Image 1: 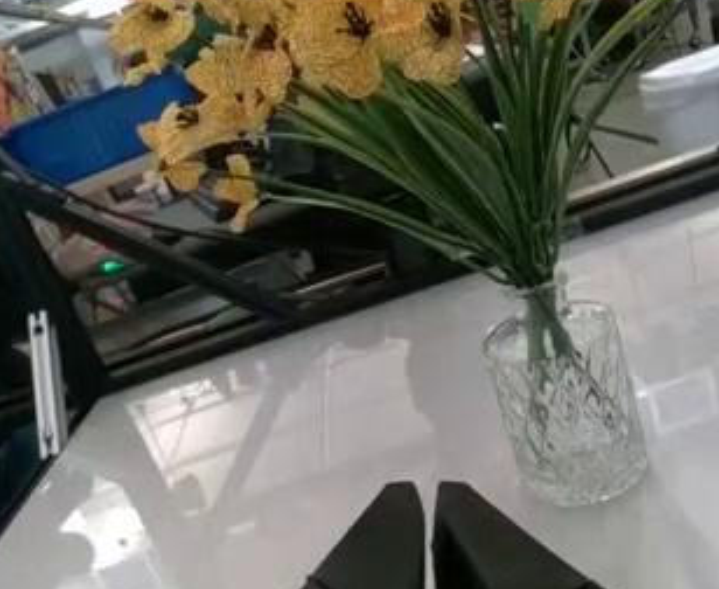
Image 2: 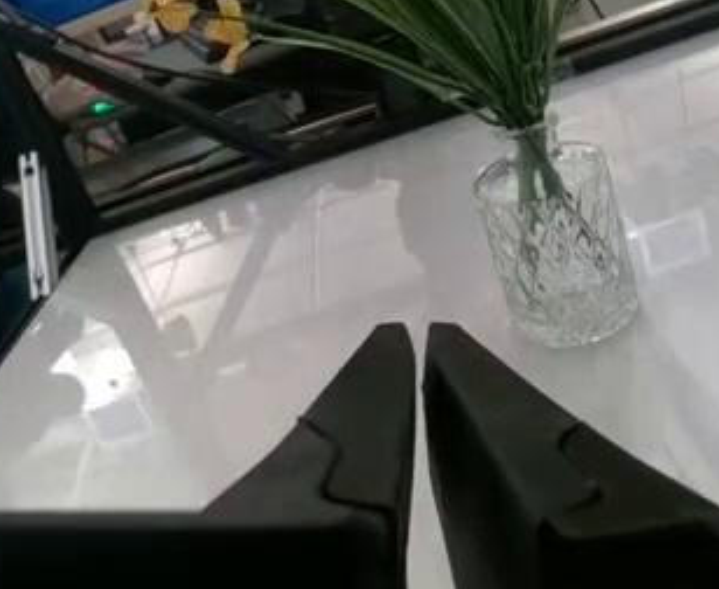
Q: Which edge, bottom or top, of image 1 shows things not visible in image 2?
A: top
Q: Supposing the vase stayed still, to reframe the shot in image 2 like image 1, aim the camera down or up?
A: up
